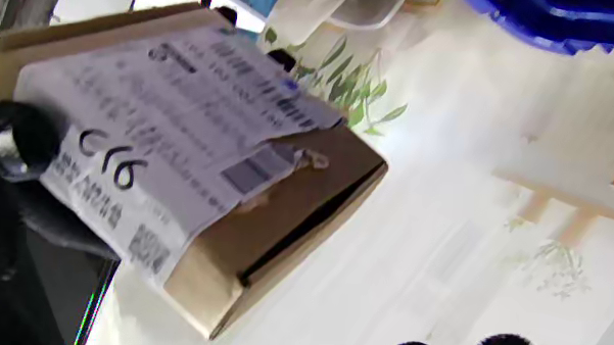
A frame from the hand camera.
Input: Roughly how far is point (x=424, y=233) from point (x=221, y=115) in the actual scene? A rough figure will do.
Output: roughly 63cm
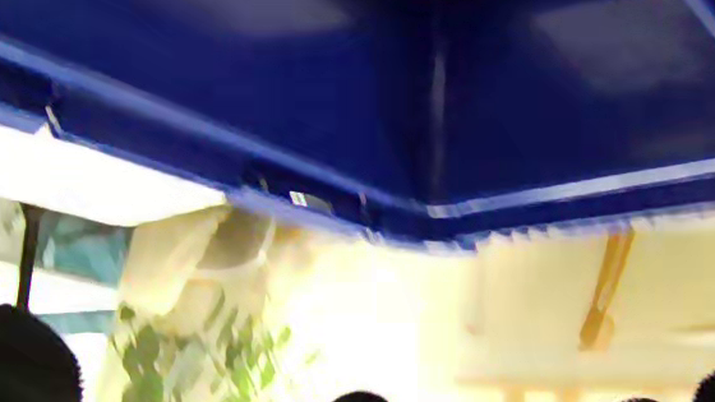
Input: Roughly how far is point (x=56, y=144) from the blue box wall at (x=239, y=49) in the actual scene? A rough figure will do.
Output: roughly 51cm
